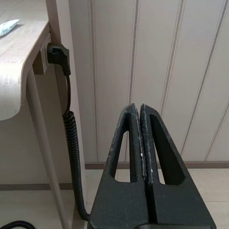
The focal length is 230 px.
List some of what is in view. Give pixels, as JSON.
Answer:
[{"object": "coiled black cable", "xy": [72, 140]}]

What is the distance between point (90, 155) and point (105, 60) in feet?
1.46

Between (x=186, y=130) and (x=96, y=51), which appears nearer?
(x=96, y=51)

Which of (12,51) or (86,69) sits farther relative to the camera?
(86,69)

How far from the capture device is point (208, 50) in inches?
26.13

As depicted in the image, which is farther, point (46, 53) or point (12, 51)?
point (46, 53)

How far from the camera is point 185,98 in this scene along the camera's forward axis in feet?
2.56

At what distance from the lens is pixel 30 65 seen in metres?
0.32

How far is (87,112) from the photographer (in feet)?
2.69

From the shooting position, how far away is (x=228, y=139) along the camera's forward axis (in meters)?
0.91

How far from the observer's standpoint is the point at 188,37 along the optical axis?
0.64m

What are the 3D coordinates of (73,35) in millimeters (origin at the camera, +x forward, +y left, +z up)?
(636, 111, 215)

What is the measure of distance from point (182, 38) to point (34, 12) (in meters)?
0.39

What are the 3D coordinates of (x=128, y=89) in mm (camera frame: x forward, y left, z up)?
(754, -45, 82)

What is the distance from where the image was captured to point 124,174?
41.01 inches

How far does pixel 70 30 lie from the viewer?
0.56m

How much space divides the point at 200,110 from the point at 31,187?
28.50 inches

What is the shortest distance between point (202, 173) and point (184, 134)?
242mm
